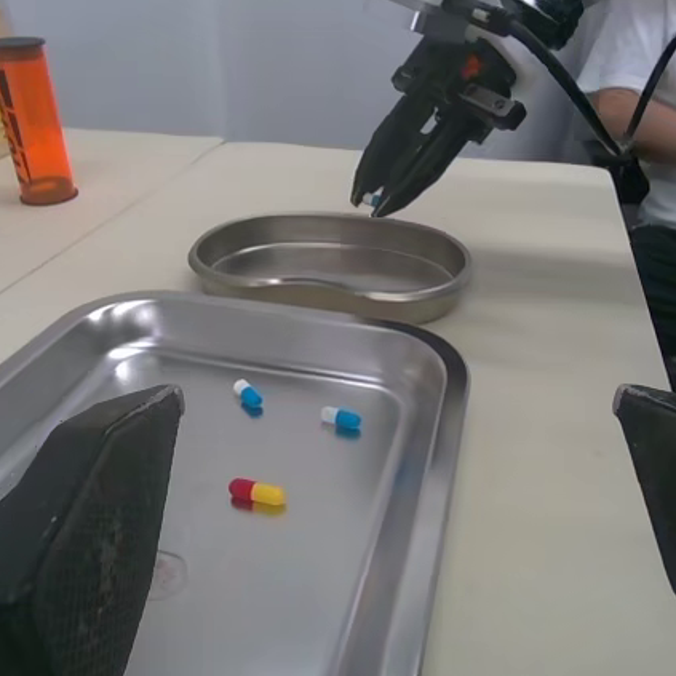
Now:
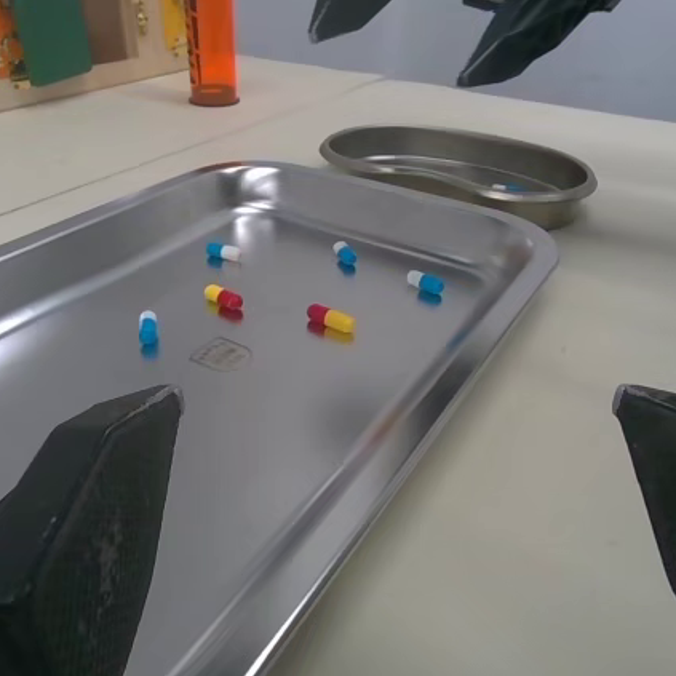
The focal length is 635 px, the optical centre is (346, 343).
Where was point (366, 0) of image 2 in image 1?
moved
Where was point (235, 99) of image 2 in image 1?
[73, 192]
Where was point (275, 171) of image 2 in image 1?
[150, 302]
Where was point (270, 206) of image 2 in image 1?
[153, 344]
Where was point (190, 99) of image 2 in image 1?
[21, 198]
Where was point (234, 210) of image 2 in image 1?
[113, 355]
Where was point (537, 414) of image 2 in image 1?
[495, 566]
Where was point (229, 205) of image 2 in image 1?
[106, 350]
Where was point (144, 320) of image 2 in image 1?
hidden
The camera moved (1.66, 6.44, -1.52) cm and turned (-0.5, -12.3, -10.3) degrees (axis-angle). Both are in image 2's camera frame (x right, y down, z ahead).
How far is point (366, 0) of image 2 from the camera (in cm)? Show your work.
Match in image 1: it moved, so can't triangulate
Estimated depth: about 25.5 cm
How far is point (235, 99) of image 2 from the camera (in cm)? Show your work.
Match in image 1: (73, 192)
Lens distortion: small
With the camera's turn undone = (73, 192) rotated by (0.5, 12.3, 10.3) degrees = (251, 163)
Disparity in y = 163 - 99 = 64 px
Pixels from centre = 163 - 343 = -180 px
Depth = (focal length * move down - pixels from centre * move ahead) / disparity = (635 * 6.44 - (-180) * (-1.52)) / 64 = (4089.4 - 273.6) / 64 = 3815.8 / 64 = 59.6 cm
